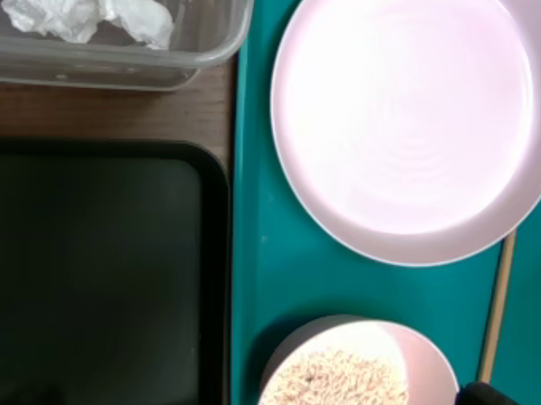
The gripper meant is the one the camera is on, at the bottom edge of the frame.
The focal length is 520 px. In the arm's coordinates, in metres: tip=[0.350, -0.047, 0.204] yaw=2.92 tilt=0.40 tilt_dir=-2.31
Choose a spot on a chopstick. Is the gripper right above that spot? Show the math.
Chopstick: at (493, 327)
Where the gripper would land: (188, 237)
Error right in the picture ≈ 0.201 m
Error up in the picture ≈ -0.064 m
Picture right, in the arm's axes = (cos(yaw), sin(yaw)) = (cos(2.92), sin(2.92)) = (-0.976, 0.220)
Picture up, in the arm's axes = (-sin(yaw), cos(yaw)) = (-0.220, -0.976)
Move = error right × picture right + error up × picture up = 0.201 × (-0.976, 0.220) + (-0.064) × (-0.220, -0.976) = (-0.182, 0.107) m
Goal = tip + move = (0.350, -0.047) + (-0.182, 0.107) = (0.168, 0.060) m
Distance to move = √((-0.182)² + 0.107²) = 0.211 m
Lined up (within 0.02 m)? 0.211 ≥ 0.02, so no
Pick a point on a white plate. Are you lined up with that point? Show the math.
White plate: at (423, 88)
Where the gripper would land: (188, 237)
Error right in the picture ≈ 0.140 m
Error up in the picture ≈ 0.089 m
Picture right, in the arm's axes = (cos(yaw), sin(yaw)) = (cos(2.92), sin(2.92)) = (-0.976, 0.220)
Picture up, in the arm's axes = (-sin(yaw), cos(yaw)) = (-0.220, -0.976)
Move = error right × picture right + error up × picture up = 0.140 × (-0.976, 0.220) + 0.089 × (-0.220, -0.976) = (-0.156, -0.056) m
Goal = tip + move = (0.350, -0.047) + (-0.156, -0.056) = (0.194, -0.103) m
Distance to move = √((-0.156)² + (-0.056)²) = 0.166 m
Lined up (within 0.02 m)? 0.166 ≥ 0.02, so no
